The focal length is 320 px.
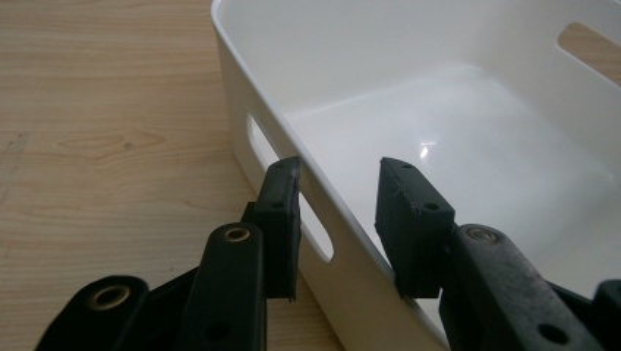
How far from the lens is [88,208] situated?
18.0 centimetres

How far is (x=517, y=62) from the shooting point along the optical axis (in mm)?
283

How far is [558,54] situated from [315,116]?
207 millimetres

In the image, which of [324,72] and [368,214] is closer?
[368,214]

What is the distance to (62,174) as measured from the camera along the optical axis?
19.0 cm

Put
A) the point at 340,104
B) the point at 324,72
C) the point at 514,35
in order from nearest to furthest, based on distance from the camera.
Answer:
the point at 324,72 → the point at 340,104 → the point at 514,35

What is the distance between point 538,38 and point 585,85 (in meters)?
0.053

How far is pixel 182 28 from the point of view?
29.0cm

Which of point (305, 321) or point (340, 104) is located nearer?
point (305, 321)

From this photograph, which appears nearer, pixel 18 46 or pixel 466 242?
pixel 466 242

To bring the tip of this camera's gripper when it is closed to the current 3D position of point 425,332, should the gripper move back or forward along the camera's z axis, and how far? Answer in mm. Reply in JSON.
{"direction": "back", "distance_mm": 38}

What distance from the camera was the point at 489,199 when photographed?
0.221 m

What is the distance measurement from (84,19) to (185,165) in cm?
19.3

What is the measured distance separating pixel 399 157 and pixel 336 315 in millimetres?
131

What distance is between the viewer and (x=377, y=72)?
259 mm

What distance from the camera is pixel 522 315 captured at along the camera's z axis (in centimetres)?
5.0

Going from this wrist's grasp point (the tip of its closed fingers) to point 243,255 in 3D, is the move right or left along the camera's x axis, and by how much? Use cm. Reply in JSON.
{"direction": "left", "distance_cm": 2.3}

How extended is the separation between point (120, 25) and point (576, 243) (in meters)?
0.395

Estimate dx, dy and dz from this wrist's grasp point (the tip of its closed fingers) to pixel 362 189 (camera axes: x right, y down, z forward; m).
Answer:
(0.024, 0.001, 0.096)

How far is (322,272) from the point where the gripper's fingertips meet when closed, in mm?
38

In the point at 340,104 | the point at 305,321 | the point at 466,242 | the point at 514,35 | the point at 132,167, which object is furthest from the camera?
the point at 514,35

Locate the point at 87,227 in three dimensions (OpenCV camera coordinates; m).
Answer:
(-0.123, 0.028, 0.174)

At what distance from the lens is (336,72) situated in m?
0.237

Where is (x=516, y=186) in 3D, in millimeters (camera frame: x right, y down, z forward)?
(150, 8, 231)

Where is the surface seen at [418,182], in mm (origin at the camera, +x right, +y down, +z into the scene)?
(29, 2, 85)

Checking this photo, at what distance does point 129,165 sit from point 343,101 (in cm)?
16.0

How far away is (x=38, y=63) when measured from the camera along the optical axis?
0.241 metres
